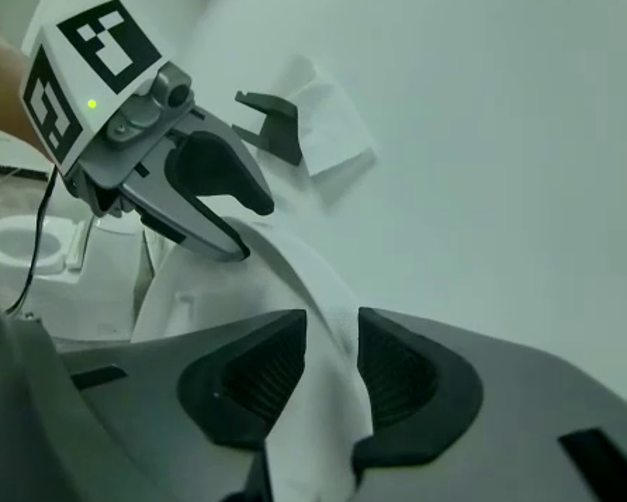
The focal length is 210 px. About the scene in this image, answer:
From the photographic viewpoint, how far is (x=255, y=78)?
0.461 m

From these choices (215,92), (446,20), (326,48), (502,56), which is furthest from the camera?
(215,92)

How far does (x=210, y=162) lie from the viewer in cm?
17.2

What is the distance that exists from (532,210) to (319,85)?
0.370 m

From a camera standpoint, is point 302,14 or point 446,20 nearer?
point 446,20

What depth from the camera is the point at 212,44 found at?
72.3 centimetres

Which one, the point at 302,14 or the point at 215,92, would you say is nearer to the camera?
the point at 302,14

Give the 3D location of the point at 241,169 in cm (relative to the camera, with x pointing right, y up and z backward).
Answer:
(-6.4, 6.8, -17.1)

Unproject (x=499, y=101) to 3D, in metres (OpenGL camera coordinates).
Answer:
(0.220, 0.165, -0.156)

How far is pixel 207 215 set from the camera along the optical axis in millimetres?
137

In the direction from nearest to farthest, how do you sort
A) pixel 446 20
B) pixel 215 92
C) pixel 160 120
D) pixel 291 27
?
1. pixel 160 120
2. pixel 446 20
3. pixel 291 27
4. pixel 215 92

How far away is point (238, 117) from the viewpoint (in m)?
0.511

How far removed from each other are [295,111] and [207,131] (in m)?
0.198

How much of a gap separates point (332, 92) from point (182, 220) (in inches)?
12.96

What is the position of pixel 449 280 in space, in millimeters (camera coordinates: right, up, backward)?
(159, -41, -228)

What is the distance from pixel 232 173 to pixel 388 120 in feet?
0.742

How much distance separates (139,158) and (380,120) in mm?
290

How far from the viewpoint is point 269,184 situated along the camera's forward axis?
428 mm

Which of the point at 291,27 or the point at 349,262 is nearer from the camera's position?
the point at 349,262

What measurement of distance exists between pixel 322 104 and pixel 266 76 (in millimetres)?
267

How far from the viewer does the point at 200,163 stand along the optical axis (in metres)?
0.173

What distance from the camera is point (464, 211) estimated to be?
208mm

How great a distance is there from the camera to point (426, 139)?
8.79 inches
